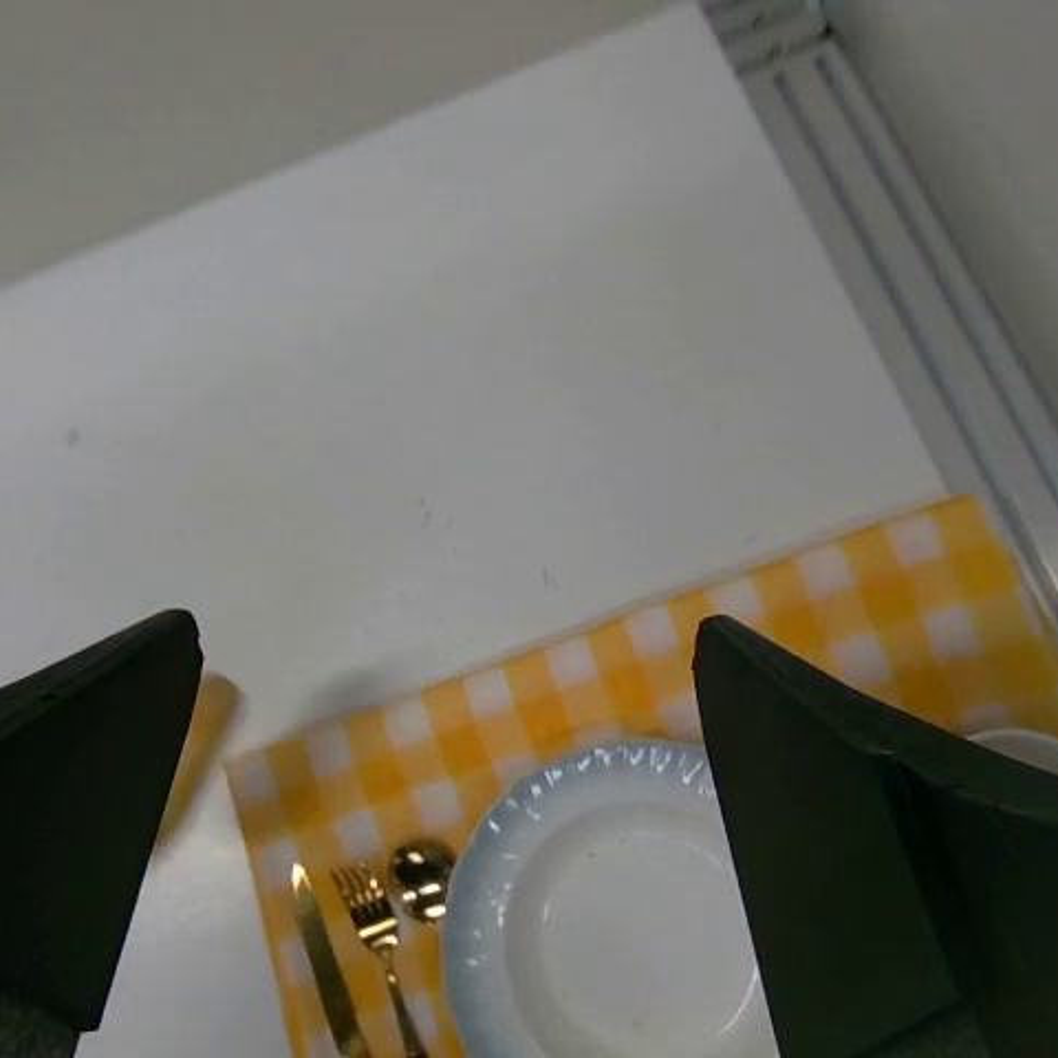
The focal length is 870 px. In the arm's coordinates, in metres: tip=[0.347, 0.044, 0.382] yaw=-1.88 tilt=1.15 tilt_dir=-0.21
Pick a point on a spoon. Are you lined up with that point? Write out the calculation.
Spoon: pixel (419, 869)
Spot straight below the gripper: (609, 721)
Error right in the picture ≈ -0.106 m
Error up in the picture ≈ -0.079 m
Picture right, in the arm's axes = (cos(yaw), sin(yaw)) = (cos(-1.88), sin(-1.88)) = (-0.304, -0.953)
Picture up, in the arm's axes = (-sin(yaw), cos(yaw)) = (0.953, -0.304)
Move = error right × picture right + error up × picture up = -0.106 × (-0.304, -0.953) + (-0.079) × (0.953, -0.304) = (-0.043, 0.125) m
Target = tip + move = (0.347, 0.044) + (-0.043, 0.125) = (0.304, 0.169) m
Length of the move = √((-0.043)² + 0.125²) = 0.132 m
Lined up (within 0.02 m)? 0.132 ≥ 0.02, so no
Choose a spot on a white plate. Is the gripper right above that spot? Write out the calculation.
White plate: pixel (596, 937)
Spot straight below the gripper: (609, 721)
Error right in the picture ≈ -0.012 m
Error up in the picture ≈ -0.112 m
Picture right, in the arm's axes = (cos(yaw), sin(yaw)) = (cos(-1.88), sin(-1.88)) = (-0.304, -0.953)
Picture up, in the arm's axes = (-sin(yaw), cos(yaw)) = (0.953, -0.304)
Move = error right × picture right + error up × picture up = -0.012 × (-0.304, -0.953) + (-0.112) × (0.953, -0.304) = (-0.103, 0.045) m
Target = tip + move = (0.347, 0.044) + (-0.103, 0.045) = (0.244, 0.089) m
Length of the move = √((-0.103)² + 0.045²) = 0.112 m
Lined up (within 0.02 m)? 0.112 ≥ 0.02, so no
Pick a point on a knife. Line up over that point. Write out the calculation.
Knife: pixel (336, 997)
Spot straight below the gripper: (609, 721)
Error right in the picture ≈ -0.158 m
Error up in the picture ≈ -0.150 m
Picture right, in the arm's axes = (cos(yaw), sin(yaw)) = (cos(-1.88), sin(-1.88)) = (-0.304, -0.953)
Picture up, in the arm's axes = (-sin(yaw), cos(yaw)) = (0.953, -0.304)
Move = error right × picture right + error up × picture up = -0.158 × (-0.304, -0.953) + (-0.150) × (0.953, -0.304) = (-0.095, 0.196) m
Target = tip + move = (0.347, 0.044) + (-0.095, 0.196) = (0.252, 0.240) m
Length of the move = √((-0.095)² + 0.196²) = 0.218 m
Lined up before the move (within 0.02 m)? 0.218 ≥ 0.02, so no
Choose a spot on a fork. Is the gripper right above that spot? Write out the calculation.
Fork: pixel (371, 909)
Spot straight below the gripper: (609, 721)
Error right in the picture ≈ -0.137 m
Error up in the picture ≈ -0.103 m
Picture right, in the arm's axes = (cos(yaw), sin(yaw)) = (cos(-1.88), sin(-1.88)) = (-0.304, -0.953)
Picture up, in the arm's axes = (-sin(yaw), cos(yaw)) = (0.953, -0.304)
Move = error right × picture right + error up × picture up = -0.137 × (-0.304, -0.953) + (-0.103) × (0.953, -0.304) = (-0.057, 0.162) m
Target = tip + move = (0.347, 0.044) + (-0.057, 0.162) = (0.290, 0.206) m
Length of the move = √((-0.057)² + 0.162²) = 0.172 m
Lined up (within 0.02 m)? 0.172 ≥ 0.02, so no
